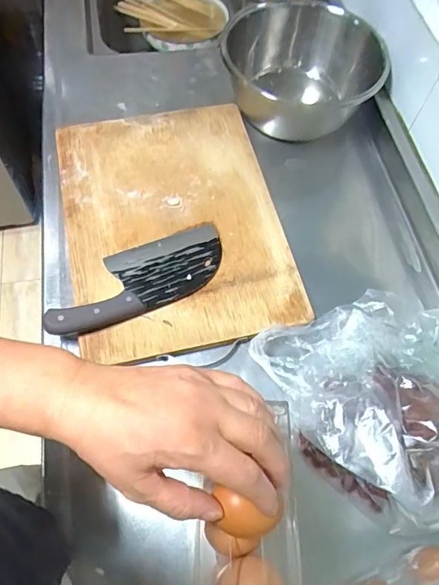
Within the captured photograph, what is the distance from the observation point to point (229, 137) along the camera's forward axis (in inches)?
28.23

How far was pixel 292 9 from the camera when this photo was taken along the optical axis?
737 millimetres

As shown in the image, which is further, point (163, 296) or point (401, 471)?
point (163, 296)

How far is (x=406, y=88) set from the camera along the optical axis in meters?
0.902

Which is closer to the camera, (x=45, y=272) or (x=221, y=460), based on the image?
(x=221, y=460)

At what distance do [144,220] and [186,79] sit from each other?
325 millimetres

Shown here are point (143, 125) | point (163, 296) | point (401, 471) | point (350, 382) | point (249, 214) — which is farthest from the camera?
point (143, 125)

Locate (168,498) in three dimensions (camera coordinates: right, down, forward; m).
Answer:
(-0.032, 0.127, 0.276)

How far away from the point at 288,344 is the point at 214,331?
0.097m

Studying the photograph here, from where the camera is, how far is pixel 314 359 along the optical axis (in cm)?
53.1

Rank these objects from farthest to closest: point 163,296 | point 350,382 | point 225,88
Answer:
point 225,88 → point 163,296 → point 350,382

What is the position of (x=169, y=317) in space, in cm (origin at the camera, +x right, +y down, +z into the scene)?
(-6.2, 3.1, 55.6)

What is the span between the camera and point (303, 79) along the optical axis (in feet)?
2.653

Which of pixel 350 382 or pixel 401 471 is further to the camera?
pixel 350 382

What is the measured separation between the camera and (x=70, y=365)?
0.290 m

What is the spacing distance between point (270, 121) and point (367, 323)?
0.370 metres

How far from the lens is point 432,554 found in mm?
444

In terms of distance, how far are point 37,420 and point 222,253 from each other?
375 millimetres

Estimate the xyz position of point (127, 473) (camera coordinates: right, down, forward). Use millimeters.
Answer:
(-55, 108, 268)

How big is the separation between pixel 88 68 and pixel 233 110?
0.295m

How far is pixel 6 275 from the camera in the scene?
4.922ft

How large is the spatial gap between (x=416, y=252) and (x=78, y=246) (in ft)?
1.601

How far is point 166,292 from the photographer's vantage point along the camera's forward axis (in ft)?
1.855
